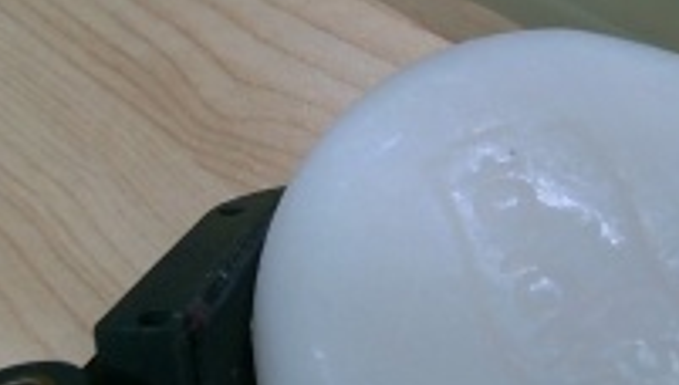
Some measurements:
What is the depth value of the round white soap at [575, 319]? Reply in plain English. The round white soap at [575, 319] appears at a camera distance of 6 cm.
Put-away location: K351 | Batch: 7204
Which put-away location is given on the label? The put-away location is K351.
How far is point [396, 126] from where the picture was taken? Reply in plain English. From the lens, point [396, 126] is about 8 cm away.
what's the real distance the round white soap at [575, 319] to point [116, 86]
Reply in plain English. The actual distance between the round white soap at [575, 319] and point [116, 86] is close to 12 cm.
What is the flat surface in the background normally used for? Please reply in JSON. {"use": "setting things down and working on"}
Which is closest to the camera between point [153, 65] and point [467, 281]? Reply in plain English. Of point [153, 65] and point [467, 281], the lower depth value goes to point [467, 281].
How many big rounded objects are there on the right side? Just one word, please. One
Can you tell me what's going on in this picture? A smooth, glossy white object with rounded edges and raised or pressed marks on its face fills the right side of this close-up. A black part with small holes, probably belonging to a gripper, sits beside it at the lower left. Behind them is a light surface with wavy wood grain.
